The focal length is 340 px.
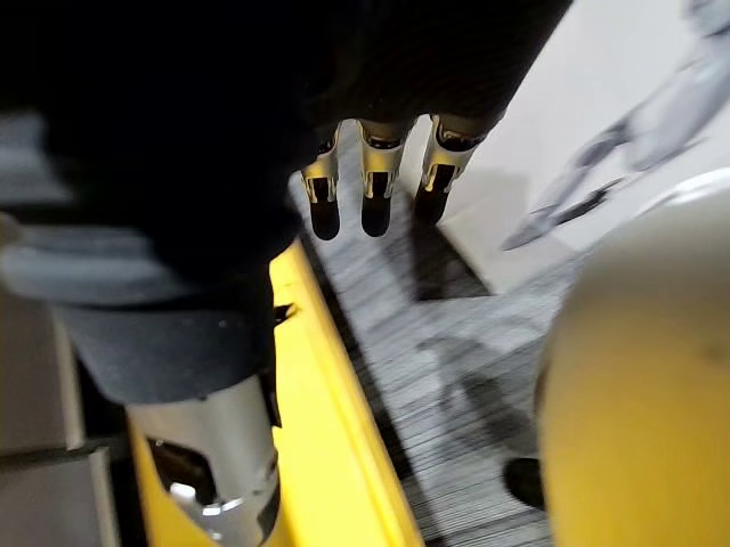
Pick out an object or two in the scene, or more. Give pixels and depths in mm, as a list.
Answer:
- grey floor (456, 342): 559 mm

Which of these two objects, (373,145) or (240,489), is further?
(373,145)

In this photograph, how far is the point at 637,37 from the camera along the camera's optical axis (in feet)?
0.583

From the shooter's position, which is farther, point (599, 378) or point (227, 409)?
point (599, 378)

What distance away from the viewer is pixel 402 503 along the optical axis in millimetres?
437

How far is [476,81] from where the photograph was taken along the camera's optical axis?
0.065 m

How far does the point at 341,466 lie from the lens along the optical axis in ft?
1.385

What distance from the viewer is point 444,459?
1.801ft

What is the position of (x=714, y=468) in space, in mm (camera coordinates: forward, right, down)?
(109, 119, 60)

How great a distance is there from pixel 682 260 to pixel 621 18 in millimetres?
128

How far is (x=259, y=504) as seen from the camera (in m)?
0.084

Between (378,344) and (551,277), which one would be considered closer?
(551,277)

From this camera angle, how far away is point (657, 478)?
11.9cm

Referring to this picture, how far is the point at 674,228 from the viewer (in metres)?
0.134

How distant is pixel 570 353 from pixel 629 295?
0.108ft

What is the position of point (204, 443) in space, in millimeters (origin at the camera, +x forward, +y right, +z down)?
(67, -29, 31)

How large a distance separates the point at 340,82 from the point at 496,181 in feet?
0.733
